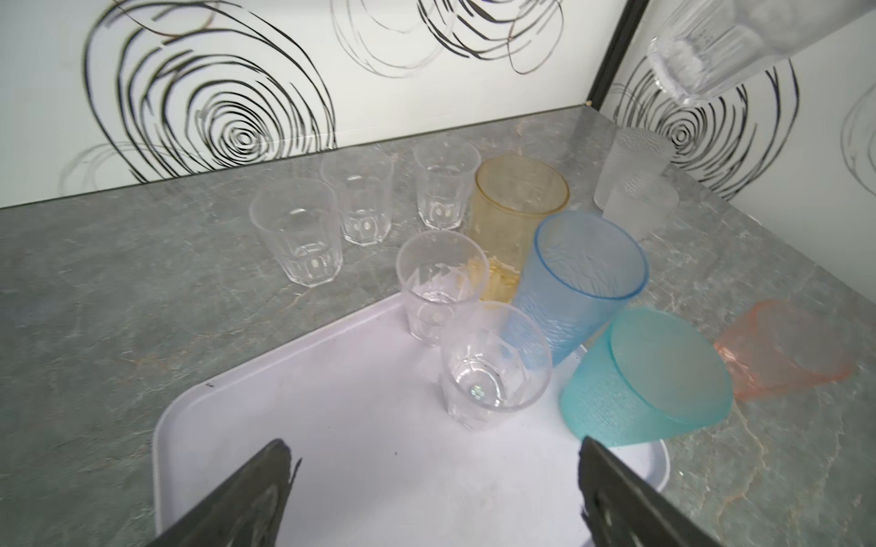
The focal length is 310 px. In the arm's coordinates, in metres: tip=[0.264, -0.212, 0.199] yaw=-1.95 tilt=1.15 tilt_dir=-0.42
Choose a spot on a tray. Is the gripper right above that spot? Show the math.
Tray: at (403, 479)
Going straight down, the gripper lands at: (410, 510)
Error right in the image ≈ -0.006 m
Error up in the image ≈ 0.019 m
Image right, in the arm's axes = (cos(yaw), sin(yaw)) = (cos(-1.95), sin(-1.95)) = (-0.370, -0.929)
Image up, in the arm's axes = (-sin(yaw), cos(yaw)) = (0.929, -0.370)
Move = error right * image right + error up * image up = -0.006 * (-0.370, -0.929) + 0.019 * (0.929, -0.370) = (0.020, -0.001) m
New position = tip + move = (0.264, -0.212) + (0.020, -0.001) = (0.284, -0.213) m
Distance to move = sqrt(0.020^2 + (-0.001)^2) = 0.02002 m
Lined up (within 0.02 m)? 0.02002 >= 0.02, so no
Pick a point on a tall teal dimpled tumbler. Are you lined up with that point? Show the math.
Tall teal dimpled tumbler: at (649, 388)
Going straight down, the gripper lands at: (410, 510)
Error right in the image ≈ 0.145 m
Error up in the image ≈ 0.050 m
Image right, in the arm's axes = (cos(yaw), sin(yaw)) = (cos(-1.95), sin(-1.95)) = (-0.370, -0.929)
Image up, in the arm's axes = (-sin(yaw), cos(yaw)) = (0.929, -0.370)
Move = error right * image right + error up * image up = 0.145 * (-0.370, -0.929) + 0.050 * (0.929, -0.370) = (-0.007, -0.153) m
New position = tip + move = (0.264, -0.212) + (-0.007, -0.153) = (0.257, -0.365) m
Distance to move = sqrt((-0.007)^2 + (-0.153)^2) = 0.153 m
Lined up (within 0.02 m)? 0.153 >= 0.02, so no
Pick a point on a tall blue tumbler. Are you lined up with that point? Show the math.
Tall blue tumbler: at (576, 306)
Going straight down, the gripper lands at: (410, 510)
Error right in the image ≈ 0.108 m
Error up in the image ≈ 0.100 m
Image right, in the arm's axes = (cos(yaw), sin(yaw)) = (cos(-1.95), sin(-1.95)) = (-0.370, -0.929)
Image up, in the arm's axes = (-sin(yaw), cos(yaw)) = (0.929, -0.370)
Move = error right * image right + error up * image up = 0.108 * (-0.370, -0.929) + 0.100 * (0.929, -0.370) = (0.053, -0.137) m
New position = tip + move = (0.264, -0.212) + (0.053, -0.137) = (0.317, -0.349) m
Distance to move = sqrt(0.053^2 + (-0.137)^2) = 0.147 m
Lined up (within 0.02 m)? 0.147 >= 0.02, so no
